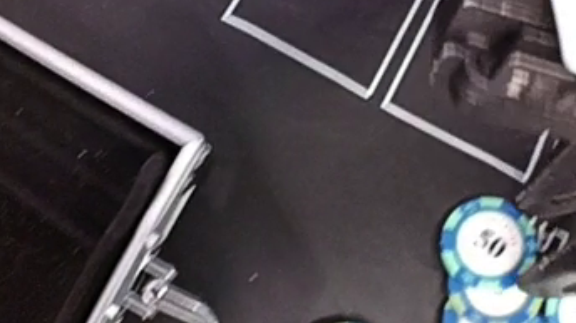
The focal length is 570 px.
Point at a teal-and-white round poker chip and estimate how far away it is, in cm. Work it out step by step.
Location: (488, 243)
Edge pixels: (484, 287), (493, 198)
Size in the image = sqrt((493 - 484)^2 + (287 - 198)^2) = 89 px
Physical size: about 3.7 cm
Distance = focal length * physical size / size in the image = 570 * 3.7 / 89 = 23.7 cm
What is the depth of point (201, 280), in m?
0.22
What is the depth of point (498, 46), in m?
0.12
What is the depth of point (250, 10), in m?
0.24
